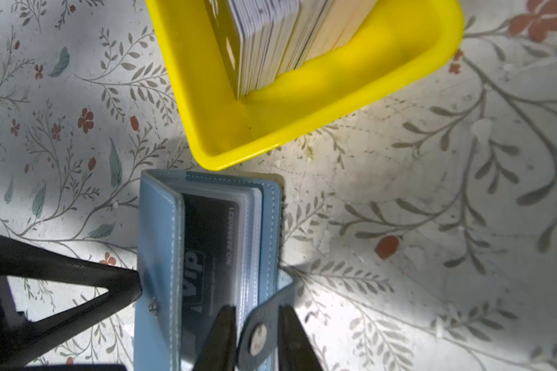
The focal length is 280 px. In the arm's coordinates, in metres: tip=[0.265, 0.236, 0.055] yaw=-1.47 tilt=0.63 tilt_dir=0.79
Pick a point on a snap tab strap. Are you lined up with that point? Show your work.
Snap tab strap: at (259, 338)
Going straight down, the gripper lands at: (261, 322)
Error right in the image: about -0.002 m
Error up in the image: about -0.007 m
Image right, in the arm's axes = (cos(yaw), sin(yaw)) = (cos(-1.47), sin(-1.47)) = (0.101, -0.995)
Image up, in the arm's axes = (-sin(yaw), cos(yaw)) = (0.995, 0.101)
Move = error right * image right + error up * image up = -0.002 * (0.101, -0.995) + (-0.007) * (0.995, 0.101) = (-0.007, 0.001) m
New position = tip + move = (0.265, 0.236) + (-0.007, 0.001) = (0.258, 0.237) m
Distance to move = sqrt((-0.007)^2 + 0.001^2) = 0.007 m
Lined up (within 0.02 m)? 0.007 < 0.02, so yes
